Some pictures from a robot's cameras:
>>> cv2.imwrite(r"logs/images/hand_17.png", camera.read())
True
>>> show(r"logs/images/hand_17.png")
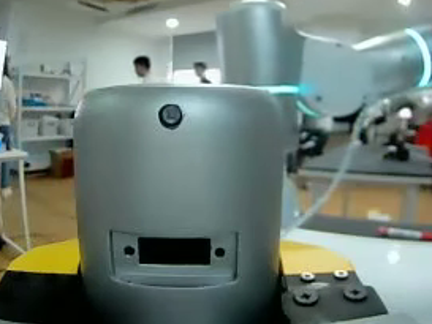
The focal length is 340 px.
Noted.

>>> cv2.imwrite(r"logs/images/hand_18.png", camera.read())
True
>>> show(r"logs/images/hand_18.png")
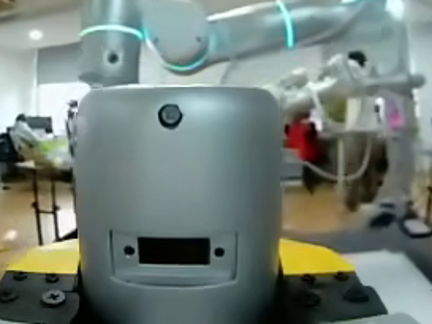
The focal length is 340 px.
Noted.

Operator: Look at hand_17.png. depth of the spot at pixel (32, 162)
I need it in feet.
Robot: 14.2 ft.
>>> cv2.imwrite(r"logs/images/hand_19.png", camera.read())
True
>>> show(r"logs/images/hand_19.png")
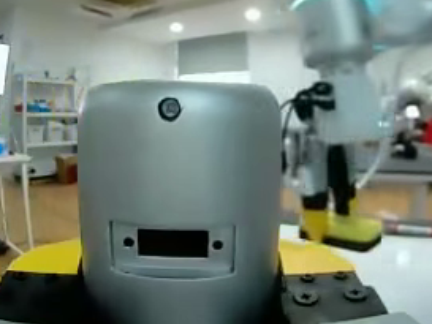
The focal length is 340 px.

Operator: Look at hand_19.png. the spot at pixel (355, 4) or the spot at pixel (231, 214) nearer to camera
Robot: The spot at pixel (231, 214).
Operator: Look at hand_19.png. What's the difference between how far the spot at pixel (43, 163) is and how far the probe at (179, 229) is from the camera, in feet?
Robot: 14.3 ft.
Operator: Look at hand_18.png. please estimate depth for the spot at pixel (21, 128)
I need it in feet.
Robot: 16.3 ft.
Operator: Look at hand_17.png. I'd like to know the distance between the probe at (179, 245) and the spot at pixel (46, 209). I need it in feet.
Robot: 11.2 ft.
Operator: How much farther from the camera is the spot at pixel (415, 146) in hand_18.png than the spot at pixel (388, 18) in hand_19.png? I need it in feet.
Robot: 5.0 ft.
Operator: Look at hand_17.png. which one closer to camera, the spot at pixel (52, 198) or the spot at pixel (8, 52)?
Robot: The spot at pixel (52, 198).
